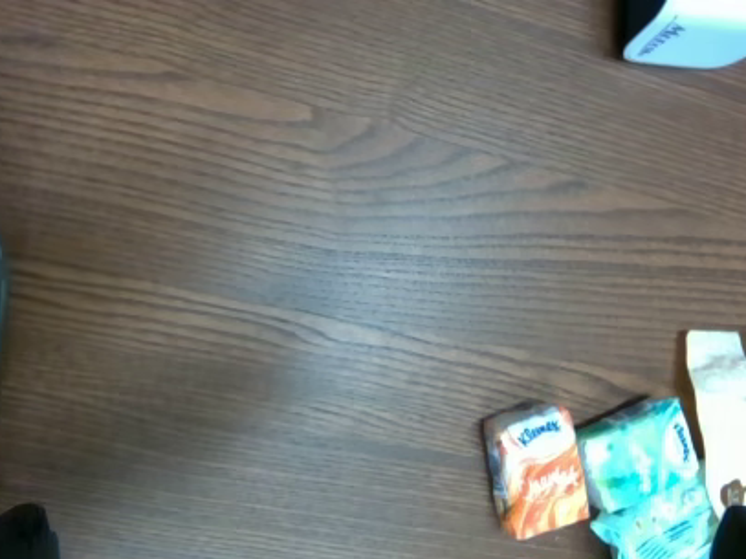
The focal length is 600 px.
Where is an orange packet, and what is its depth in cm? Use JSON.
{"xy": [534, 464], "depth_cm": 36.1}
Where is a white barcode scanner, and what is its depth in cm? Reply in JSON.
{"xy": [686, 33], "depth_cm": 36.6}
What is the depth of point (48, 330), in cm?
33.3
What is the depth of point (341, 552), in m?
0.372
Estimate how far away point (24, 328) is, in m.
0.330
